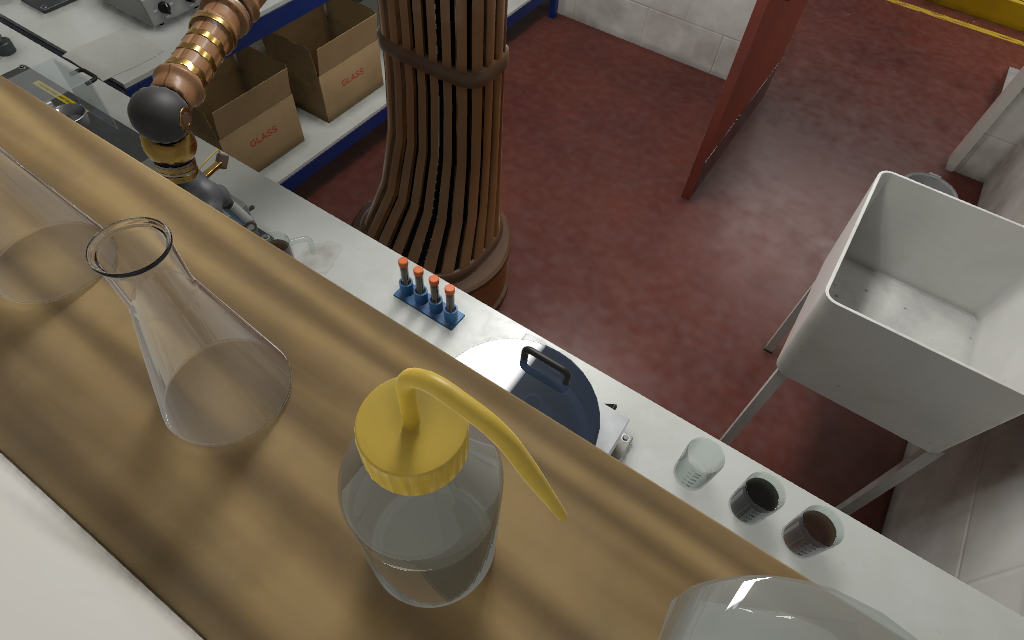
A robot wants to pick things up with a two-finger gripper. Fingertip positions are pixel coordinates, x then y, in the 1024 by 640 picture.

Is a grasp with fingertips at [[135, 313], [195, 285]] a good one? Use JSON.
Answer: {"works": false, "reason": "too_narrow"}

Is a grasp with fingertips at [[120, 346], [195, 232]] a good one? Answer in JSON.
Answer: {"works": true}

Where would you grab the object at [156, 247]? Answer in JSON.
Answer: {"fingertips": [[106, 329], [221, 271]]}

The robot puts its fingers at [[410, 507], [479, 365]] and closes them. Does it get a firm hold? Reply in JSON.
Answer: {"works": true}

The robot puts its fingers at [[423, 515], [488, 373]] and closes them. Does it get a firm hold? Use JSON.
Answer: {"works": true}

